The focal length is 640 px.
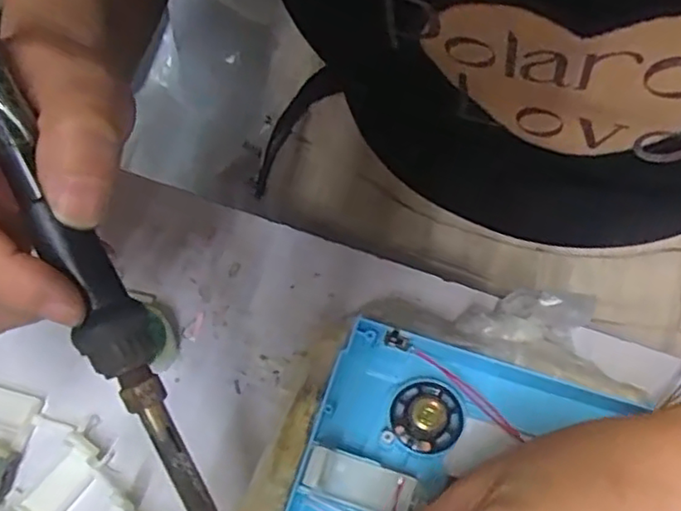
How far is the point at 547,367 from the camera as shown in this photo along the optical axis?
260 millimetres

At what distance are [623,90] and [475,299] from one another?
0.115 metres

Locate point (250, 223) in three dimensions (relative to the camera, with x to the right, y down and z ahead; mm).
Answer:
(-46, -13, 331)

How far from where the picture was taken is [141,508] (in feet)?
0.849

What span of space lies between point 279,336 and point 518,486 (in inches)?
6.44

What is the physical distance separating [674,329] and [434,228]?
0.468 ft

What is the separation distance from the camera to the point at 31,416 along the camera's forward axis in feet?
0.903

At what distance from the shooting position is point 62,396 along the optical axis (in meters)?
0.283

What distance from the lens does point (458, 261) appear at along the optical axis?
0.384 metres

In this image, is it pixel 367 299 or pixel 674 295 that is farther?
pixel 674 295

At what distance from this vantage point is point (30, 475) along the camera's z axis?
0.265m

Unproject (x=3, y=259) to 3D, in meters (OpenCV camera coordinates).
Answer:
(-0.088, 0.002, 0.165)

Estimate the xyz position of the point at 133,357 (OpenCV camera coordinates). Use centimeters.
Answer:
(-6.1, 3.1, 18.3)

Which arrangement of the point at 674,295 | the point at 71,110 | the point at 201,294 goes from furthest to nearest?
the point at 674,295
the point at 201,294
the point at 71,110

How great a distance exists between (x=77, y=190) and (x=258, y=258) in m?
0.147

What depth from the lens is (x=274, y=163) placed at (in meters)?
0.489

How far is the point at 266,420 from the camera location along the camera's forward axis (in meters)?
0.281

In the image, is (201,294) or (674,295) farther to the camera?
(674,295)

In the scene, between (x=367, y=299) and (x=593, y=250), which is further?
(x=593, y=250)

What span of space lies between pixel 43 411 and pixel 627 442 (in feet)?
0.782

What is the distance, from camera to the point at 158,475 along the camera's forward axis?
0.877 feet

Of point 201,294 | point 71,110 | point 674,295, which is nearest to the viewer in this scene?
point 71,110

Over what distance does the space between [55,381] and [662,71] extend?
0.881 feet
